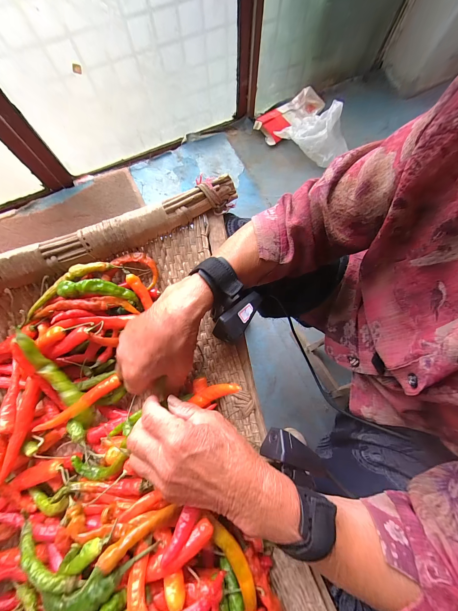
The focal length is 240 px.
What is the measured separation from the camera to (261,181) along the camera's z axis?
0.955 meters

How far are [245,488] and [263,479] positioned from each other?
0.016 meters

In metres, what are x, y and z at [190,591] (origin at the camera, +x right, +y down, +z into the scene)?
(-0.033, 0.249, 0.209)

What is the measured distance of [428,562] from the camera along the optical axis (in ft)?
0.651

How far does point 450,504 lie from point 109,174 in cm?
130.9

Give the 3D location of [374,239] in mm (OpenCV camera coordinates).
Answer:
(150, -68, 248)

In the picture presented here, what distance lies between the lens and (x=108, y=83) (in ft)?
2.708

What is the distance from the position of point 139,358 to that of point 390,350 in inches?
11.21

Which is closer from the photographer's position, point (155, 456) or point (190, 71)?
point (155, 456)

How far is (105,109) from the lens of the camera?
0.896m

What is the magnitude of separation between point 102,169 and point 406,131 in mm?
1181

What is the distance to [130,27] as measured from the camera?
71.1 cm

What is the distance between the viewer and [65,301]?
0.933 feet

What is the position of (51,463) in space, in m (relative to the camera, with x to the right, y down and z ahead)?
(-0.205, 0.181, 0.277)

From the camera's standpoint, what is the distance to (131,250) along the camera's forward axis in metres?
0.320

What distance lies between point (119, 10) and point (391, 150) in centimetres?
96.6

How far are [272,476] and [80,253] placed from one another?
0.321m

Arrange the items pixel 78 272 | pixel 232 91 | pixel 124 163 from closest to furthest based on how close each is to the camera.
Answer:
1. pixel 78 272
2. pixel 232 91
3. pixel 124 163

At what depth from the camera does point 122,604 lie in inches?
7.62

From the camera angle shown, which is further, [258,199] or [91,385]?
[258,199]

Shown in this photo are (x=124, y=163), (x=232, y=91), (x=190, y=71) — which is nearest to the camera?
(x=190, y=71)

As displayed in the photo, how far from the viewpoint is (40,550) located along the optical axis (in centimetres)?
24.2

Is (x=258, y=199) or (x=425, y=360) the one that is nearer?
(x=425, y=360)
